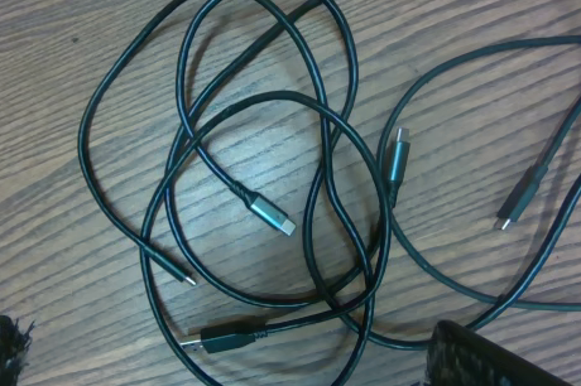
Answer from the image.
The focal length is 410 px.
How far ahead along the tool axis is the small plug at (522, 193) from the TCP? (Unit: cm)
12.6 centimetres
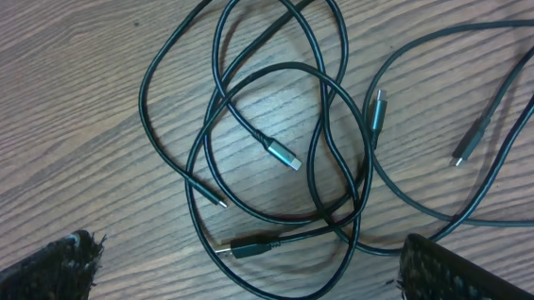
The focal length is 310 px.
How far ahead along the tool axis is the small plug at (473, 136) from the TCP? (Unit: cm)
12.6 centimetres
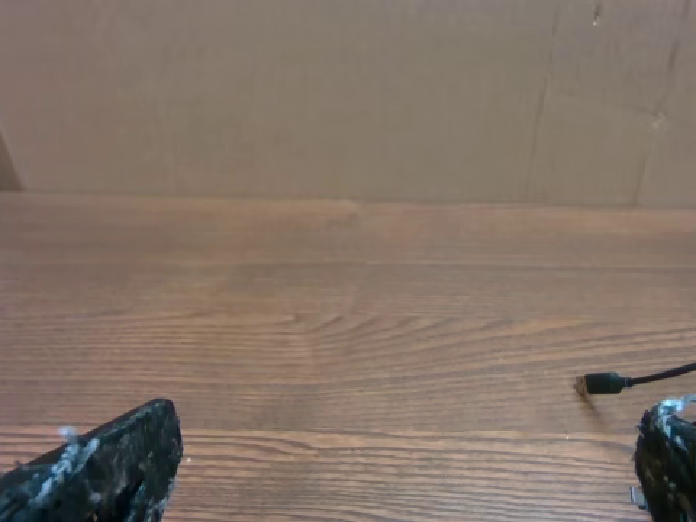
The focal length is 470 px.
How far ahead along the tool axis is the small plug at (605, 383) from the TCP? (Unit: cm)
17.5 centimetres
